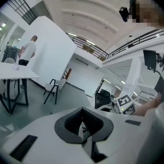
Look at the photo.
How far does the camera sit from point (49,55)? Reply in plain English. Answer: Looking through the camera, point (49,55) is about 1.49 m away.
Going by depth from the camera, is point (83,58) the nearer one relative to point (51,86)? Return a boolean. Answer: false
How far away from the viewer does point (121,78) sit? Reply in plain English. Answer: The camera sees point (121,78) at a depth of 3.42 m.
From where this photo was taken, how far away is point (78,102)? Reply in plain English. Answer: The depth at point (78,102) is 2.11 m.
